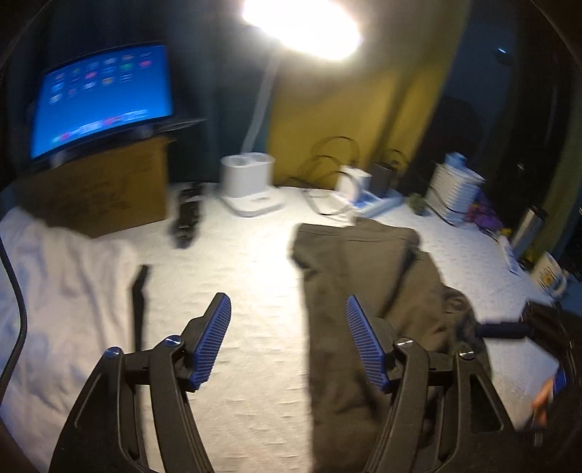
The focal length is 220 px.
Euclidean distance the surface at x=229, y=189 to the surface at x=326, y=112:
22.2 centimetres
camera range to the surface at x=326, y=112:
35.4 centimetres
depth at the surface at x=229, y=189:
36.2 centimetres
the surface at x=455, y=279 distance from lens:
30.7 centimetres
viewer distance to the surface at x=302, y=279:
26.7 centimetres
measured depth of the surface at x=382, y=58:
26.7 centimetres
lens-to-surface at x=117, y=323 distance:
15.3 centimetres
